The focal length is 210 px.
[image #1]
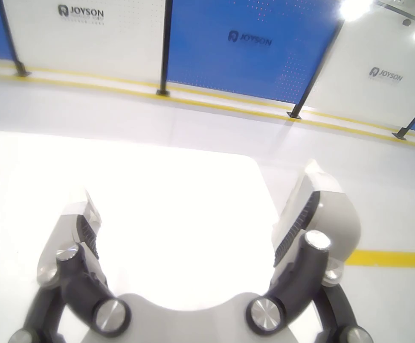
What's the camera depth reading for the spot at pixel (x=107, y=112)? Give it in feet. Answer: 5 ft.
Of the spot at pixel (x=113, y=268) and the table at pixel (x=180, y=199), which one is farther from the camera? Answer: The table at pixel (x=180, y=199).
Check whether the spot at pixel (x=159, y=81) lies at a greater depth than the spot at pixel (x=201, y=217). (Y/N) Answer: Y.
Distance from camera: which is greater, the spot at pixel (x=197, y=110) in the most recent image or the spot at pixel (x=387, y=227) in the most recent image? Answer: The spot at pixel (x=197, y=110) in the most recent image.
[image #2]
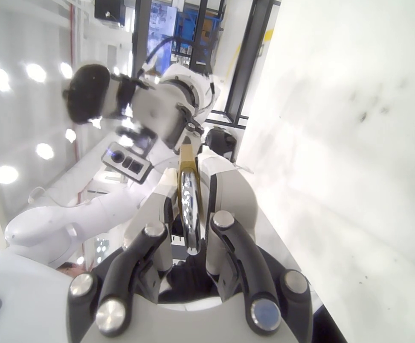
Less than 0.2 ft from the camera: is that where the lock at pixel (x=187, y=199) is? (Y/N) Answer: N.
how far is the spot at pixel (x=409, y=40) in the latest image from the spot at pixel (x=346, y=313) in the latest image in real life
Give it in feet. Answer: 1 ft.
